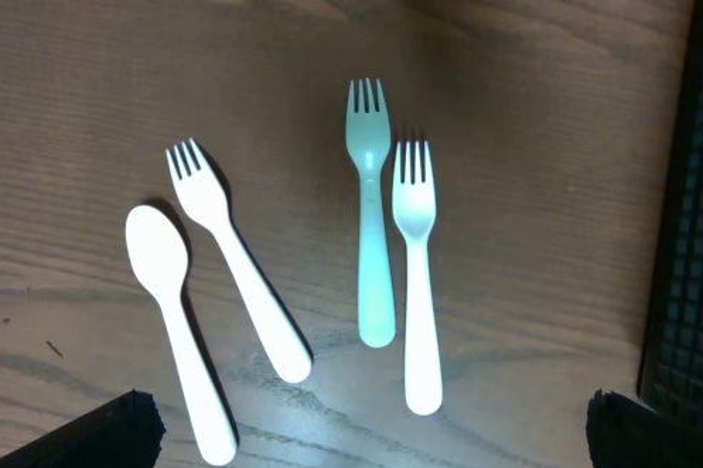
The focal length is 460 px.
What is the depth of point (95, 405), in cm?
27.9
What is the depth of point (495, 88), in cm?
27.7
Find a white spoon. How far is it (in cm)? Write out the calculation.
Pixel: (159, 255)
Edge pixels: (141, 205), (227, 462)
Size in pixels = sqrt((227 - 141)**2 + (462 - 205)**2) = 271 px
True size ~ 16.2 cm
Distance from the camera = focal length * true size / size in pixels = 460 * 16.2 / 271 = 27.5 cm
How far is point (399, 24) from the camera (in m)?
0.28
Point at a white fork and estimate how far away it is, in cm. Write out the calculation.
Pixel: (413, 177)
Edge pixels: (410, 150), (428, 414)
Size in pixels = sqrt((428 - 410)**2 + (414 - 150)**2) = 265 px
True size ~ 15.9 cm
Distance from the camera = focal length * true size / size in pixels = 460 * 15.9 / 265 = 27.6 cm
